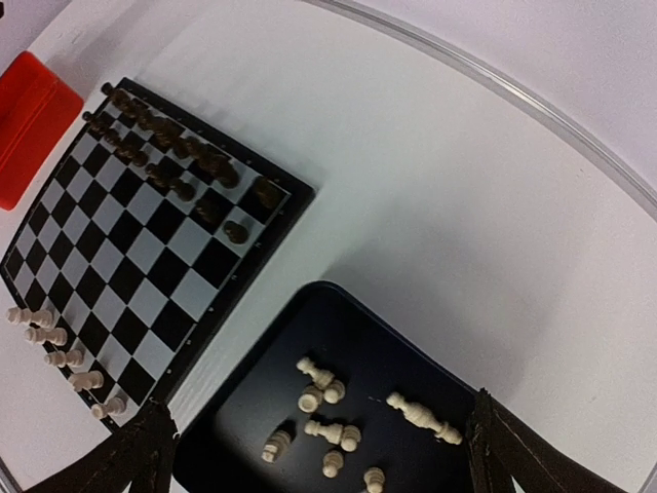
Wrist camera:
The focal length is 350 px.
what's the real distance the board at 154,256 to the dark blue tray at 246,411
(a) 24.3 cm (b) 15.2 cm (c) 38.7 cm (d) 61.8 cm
b
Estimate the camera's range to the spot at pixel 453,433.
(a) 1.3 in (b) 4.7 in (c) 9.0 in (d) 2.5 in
c
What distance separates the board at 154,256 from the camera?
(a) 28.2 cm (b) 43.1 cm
a
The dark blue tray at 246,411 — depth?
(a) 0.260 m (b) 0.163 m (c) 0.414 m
a
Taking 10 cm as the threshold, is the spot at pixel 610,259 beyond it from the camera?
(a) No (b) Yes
b
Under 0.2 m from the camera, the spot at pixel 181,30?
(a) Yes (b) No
b
